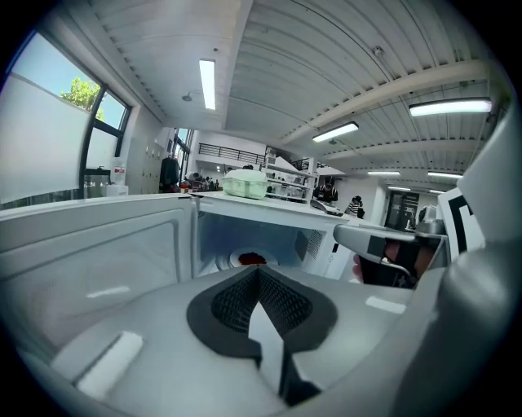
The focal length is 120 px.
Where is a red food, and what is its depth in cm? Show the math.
Pixel: (250, 258)
Opposite edges: (239, 259), (263, 257)
Size in pixels = √((263 - 239)² + (259 - 257)²) = 24 px
Real size ≈ 7.9 cm
Depth = focal length × real size / size in pixels = 120 × 7.9 / 24 = 39.5 cm
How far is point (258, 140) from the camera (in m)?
3.596
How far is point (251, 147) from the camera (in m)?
4.587
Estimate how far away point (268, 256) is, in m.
0.409
